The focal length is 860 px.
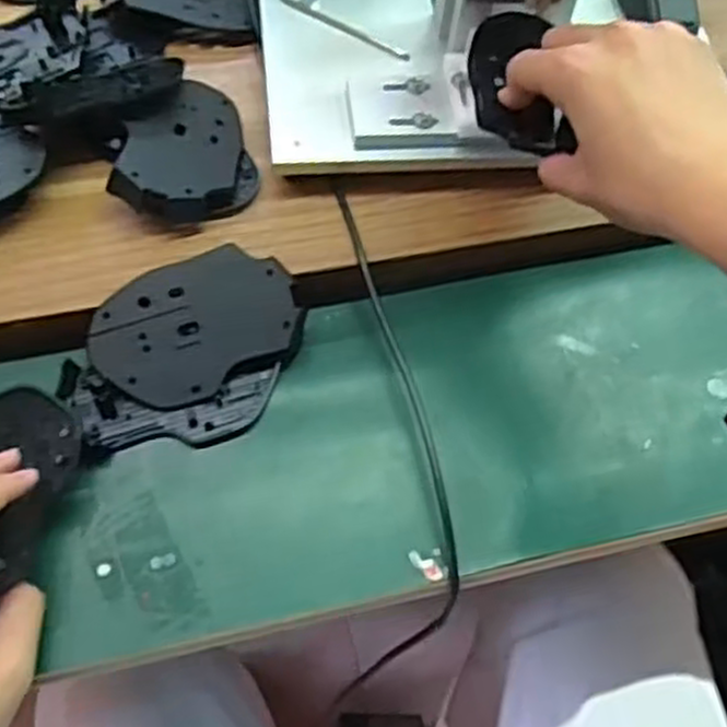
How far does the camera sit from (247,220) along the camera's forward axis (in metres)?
0.502

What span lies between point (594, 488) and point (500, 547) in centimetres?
6.4

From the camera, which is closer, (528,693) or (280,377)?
(280,377)

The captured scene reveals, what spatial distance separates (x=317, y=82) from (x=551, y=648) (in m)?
0.396

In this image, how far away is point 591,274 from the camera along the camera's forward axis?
21.09 inches

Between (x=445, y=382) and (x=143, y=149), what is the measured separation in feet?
0.715

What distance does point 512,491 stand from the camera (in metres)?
0.471

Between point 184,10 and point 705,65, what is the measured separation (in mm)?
355

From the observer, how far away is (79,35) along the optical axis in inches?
21.81

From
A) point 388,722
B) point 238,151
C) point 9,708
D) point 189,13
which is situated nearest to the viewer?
point 9,708

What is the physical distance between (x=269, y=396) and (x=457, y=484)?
0.113 metres

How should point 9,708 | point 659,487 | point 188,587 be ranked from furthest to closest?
1. point 659,487
2. point 188,587
3. point 9,708

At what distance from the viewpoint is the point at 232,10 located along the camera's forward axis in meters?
0.582

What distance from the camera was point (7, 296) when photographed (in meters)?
0.462

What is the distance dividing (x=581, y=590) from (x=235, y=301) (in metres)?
0.311

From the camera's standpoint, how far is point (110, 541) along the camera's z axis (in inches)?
16.92

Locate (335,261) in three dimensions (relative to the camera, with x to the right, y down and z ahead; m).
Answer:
(-0.016, -0.058, 0.492)

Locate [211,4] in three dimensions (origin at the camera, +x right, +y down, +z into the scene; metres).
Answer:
(-0.103, -0.244, 0.580)

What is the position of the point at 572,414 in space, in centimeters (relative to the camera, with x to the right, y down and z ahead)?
(11.8, 2.9, 48.7)

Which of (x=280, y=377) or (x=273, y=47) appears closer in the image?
(x=280, y=377)

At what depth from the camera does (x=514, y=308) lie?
0.514m

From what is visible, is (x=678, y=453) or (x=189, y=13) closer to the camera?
(x=678, y=453)

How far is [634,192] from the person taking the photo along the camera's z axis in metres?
0.372
